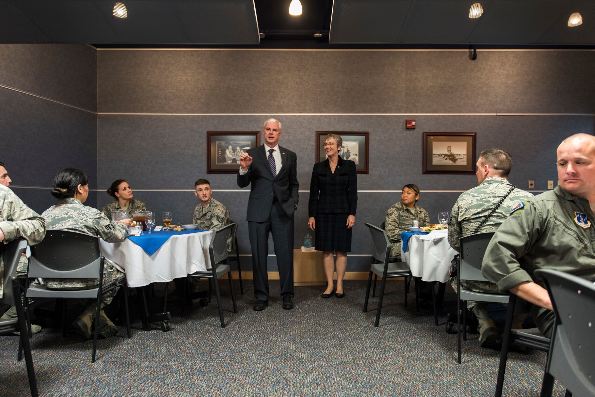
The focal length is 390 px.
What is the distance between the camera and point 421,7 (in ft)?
13.6

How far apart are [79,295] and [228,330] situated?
3.72 ft

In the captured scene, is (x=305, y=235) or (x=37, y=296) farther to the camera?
(x=305, y=235)

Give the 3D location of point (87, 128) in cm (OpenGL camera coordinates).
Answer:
(-282, 94, -532)

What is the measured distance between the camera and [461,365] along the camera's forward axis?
2.45 metres

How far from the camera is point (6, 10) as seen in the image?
160 inches

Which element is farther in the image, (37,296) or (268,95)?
(268,95)

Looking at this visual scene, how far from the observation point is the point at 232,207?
17.9ft

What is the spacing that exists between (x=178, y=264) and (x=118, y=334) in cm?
69

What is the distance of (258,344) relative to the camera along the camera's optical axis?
2.85 meters

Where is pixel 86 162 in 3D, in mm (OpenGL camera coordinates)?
(-2818, 484, -5275)

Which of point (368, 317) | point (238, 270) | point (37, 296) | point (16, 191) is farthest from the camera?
point (238, 270)

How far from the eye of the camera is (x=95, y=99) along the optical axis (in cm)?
549

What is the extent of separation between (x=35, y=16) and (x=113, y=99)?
1480 millimetres

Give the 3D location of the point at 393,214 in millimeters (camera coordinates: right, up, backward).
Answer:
(1087, -184, -4432)

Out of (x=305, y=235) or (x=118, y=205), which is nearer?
(x=118, y=205)

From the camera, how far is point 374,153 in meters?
5.43

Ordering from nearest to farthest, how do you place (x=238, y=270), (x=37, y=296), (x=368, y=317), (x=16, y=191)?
1. (x=37, y=296)
2. (x=368, y=317)
3. (x=16, y=191)
4. (x=238, y=270)

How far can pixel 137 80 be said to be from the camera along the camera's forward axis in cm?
552

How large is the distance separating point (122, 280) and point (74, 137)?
2980 mm

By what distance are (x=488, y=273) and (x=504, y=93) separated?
4784 mm

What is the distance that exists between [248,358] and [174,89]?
413cm

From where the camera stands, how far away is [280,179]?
12.9ft
